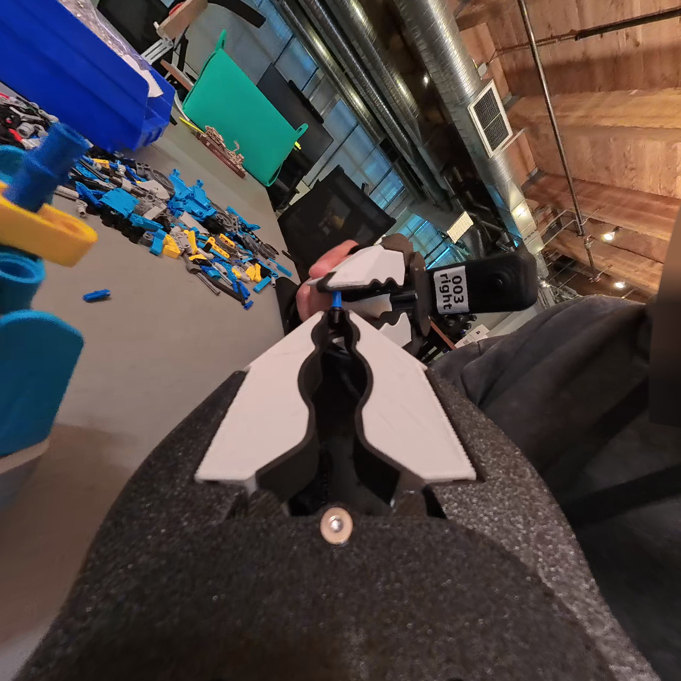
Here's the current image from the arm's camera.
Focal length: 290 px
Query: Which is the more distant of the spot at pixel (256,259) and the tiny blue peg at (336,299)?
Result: The spot at pixel (256,259).
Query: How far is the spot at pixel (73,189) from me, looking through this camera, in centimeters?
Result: 25 centimeters.
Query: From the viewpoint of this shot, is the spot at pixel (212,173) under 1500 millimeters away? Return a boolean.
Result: True
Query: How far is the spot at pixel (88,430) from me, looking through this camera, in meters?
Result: 0.14 meters.
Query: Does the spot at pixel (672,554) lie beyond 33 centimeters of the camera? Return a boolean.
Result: False
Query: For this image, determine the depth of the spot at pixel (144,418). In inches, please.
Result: 6 inches.
